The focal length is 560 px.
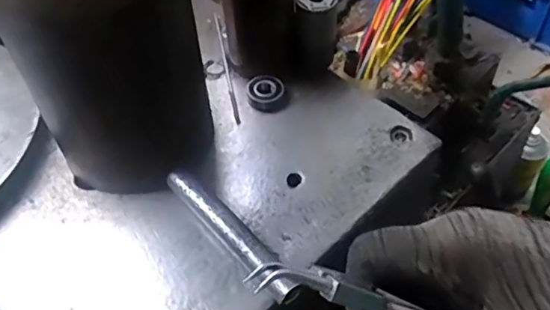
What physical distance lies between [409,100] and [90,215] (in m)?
0.367

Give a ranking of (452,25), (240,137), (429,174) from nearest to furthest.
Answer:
(240,137) → (452,25) → (429,174)

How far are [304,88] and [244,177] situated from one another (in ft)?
0.370

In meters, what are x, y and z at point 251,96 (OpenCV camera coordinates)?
(-0.021, -0.053, 0.505)

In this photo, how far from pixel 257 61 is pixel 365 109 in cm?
10.9

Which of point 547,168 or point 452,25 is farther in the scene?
point 547,168

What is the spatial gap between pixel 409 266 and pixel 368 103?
0.902ft

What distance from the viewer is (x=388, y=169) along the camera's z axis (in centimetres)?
45.7

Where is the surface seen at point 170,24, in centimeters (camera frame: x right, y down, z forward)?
(-7.0, -8.7, 36.8)

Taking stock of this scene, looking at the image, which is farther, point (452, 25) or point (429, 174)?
point (429, 174)

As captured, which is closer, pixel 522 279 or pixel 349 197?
pixel 522 279

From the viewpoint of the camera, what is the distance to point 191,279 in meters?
0.402

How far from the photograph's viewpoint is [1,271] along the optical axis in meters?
0.412

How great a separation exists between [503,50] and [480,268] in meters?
1.064

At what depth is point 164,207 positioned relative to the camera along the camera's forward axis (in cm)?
44.0

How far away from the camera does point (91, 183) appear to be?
1.485 ft

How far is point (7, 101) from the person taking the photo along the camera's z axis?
1.617 ft

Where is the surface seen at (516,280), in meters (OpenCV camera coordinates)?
(0.100, 0.052, 0.233)

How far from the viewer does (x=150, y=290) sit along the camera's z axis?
39.9 cm

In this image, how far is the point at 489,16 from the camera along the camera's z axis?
1247 millimetres

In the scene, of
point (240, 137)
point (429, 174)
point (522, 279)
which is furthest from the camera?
point (429, 174)

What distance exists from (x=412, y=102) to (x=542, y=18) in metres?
0.691

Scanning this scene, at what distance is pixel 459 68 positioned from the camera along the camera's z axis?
626 millimetres
